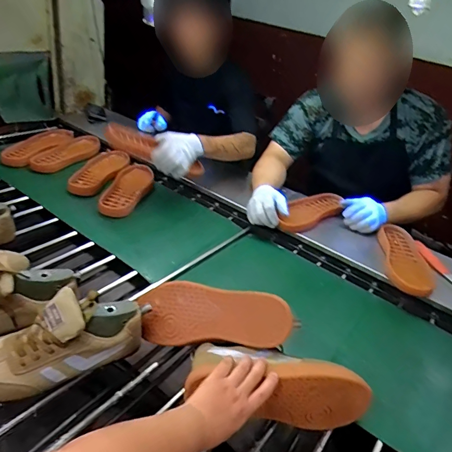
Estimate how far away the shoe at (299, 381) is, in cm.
60.0
